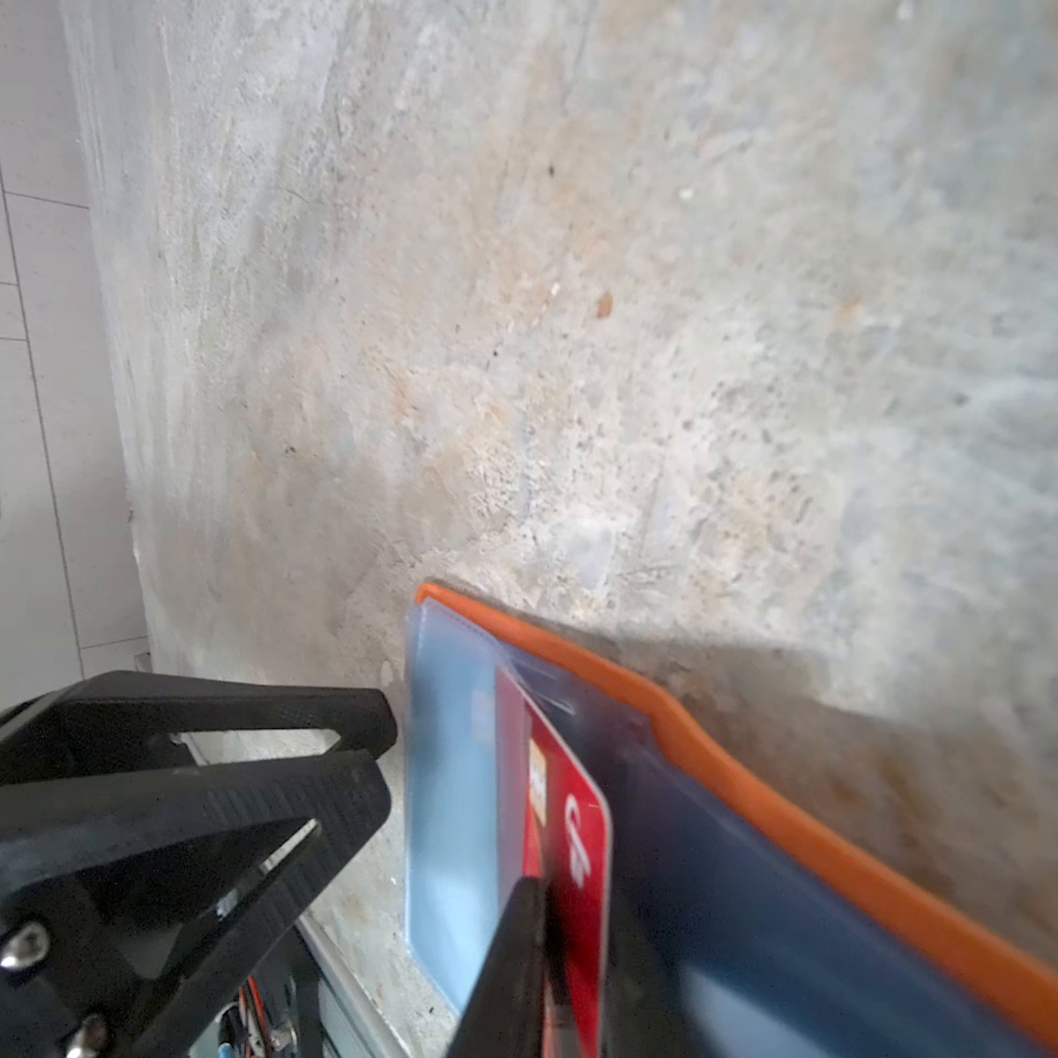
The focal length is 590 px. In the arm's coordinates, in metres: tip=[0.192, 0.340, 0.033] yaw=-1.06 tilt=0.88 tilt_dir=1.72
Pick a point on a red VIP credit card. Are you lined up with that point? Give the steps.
Red VIP credit card: at (569, 824)
Where the gripper would land if lowered vertically: (636, 854)
Offset right in the picture ~ 0.002 m
Offset up in the picture ~ 0.014 m
Picture right, in the arm's axes = (cos(yaw), sin(yaw)) = (cos(-1.06), sin(-1.06)) = (0.489, -0.872)
Picture up, in the arm's axes = (-sin(yaw), cos(yaw)) = (0.872, 0.489)
Move = offset right * picture right + offset up * picture up = 0.002 * (0.489, -0.872) + 0.014 * (0.872, 0.489) = (0.013, 0.005) m
New position = tip + move = (0.192, 0.340) + (0.013, 0.005) = (0.205, 0.345) m
Distance to move = sqrt(0.013**2 + 0.005**2) = 0.014 m
Lined up (within 0.02 m)? 0.014 < 0.02, so yes
